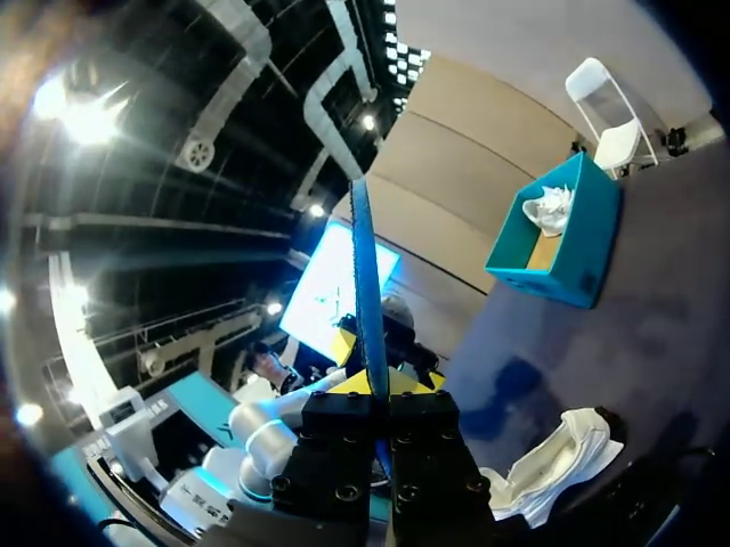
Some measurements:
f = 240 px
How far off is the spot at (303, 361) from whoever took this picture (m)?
Approx. 2.5 m
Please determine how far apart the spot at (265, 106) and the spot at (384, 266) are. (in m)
Approx. 3.8 m
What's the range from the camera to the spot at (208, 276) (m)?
Approx. 3.9 m
